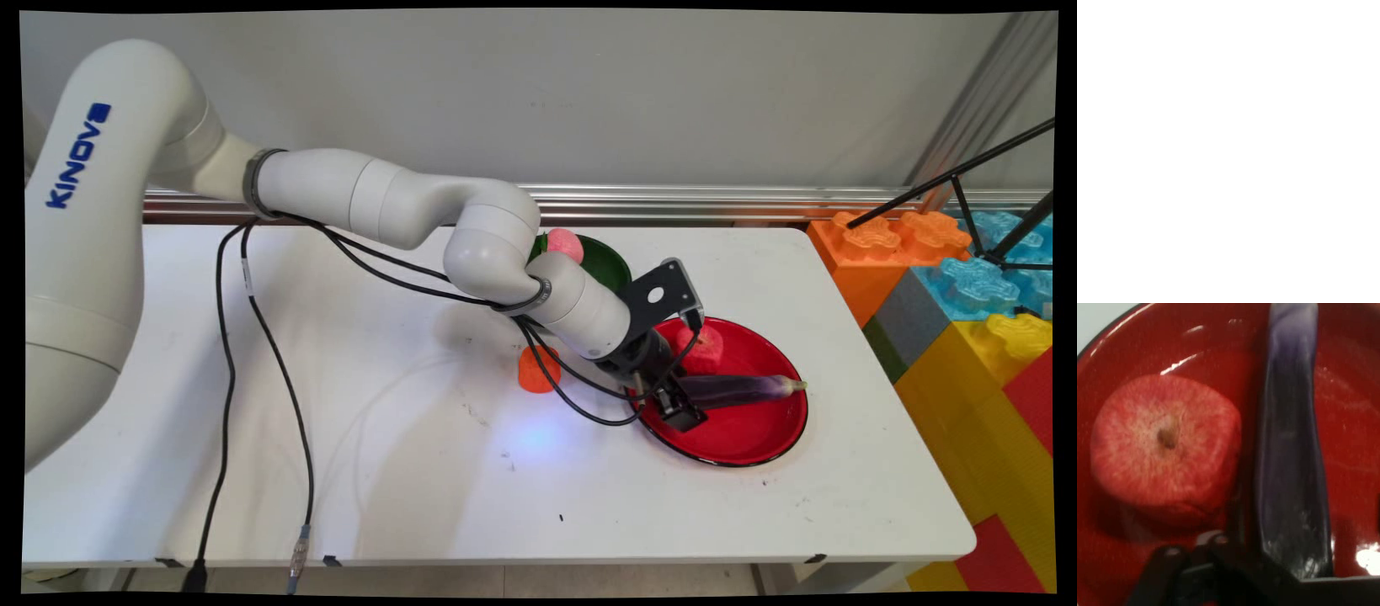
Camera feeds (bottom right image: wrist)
Determine the physical width of the red apple-like fruit at pixel (x=1165, y=456). In cm, please. No need to be exact. Spell it out.
seven centimetres
Report the depth value at the red apple-like fruit at pixel (x=1165, y=456). In cm, please. No need to be exact. Spell it out.
eighteen centimetres
